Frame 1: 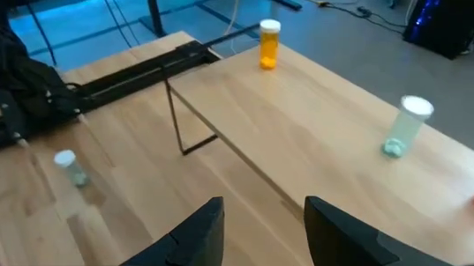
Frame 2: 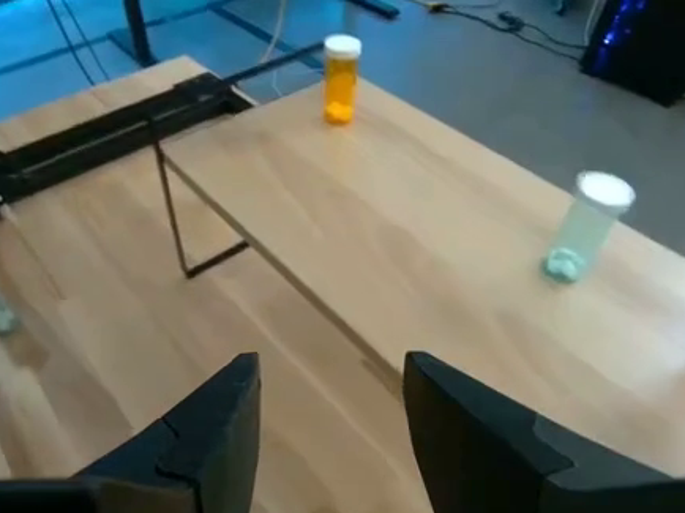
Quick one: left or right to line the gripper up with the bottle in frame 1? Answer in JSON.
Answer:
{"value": "right"}
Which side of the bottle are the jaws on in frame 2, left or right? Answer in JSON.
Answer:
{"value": "left"}
